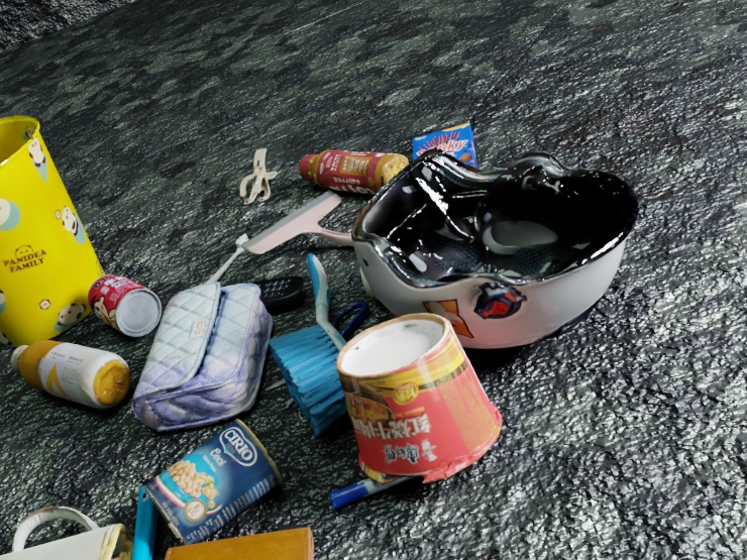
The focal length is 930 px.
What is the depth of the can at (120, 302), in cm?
122.5
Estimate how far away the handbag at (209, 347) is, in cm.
106.4
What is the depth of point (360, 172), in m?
1.282
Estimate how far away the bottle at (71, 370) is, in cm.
113.9
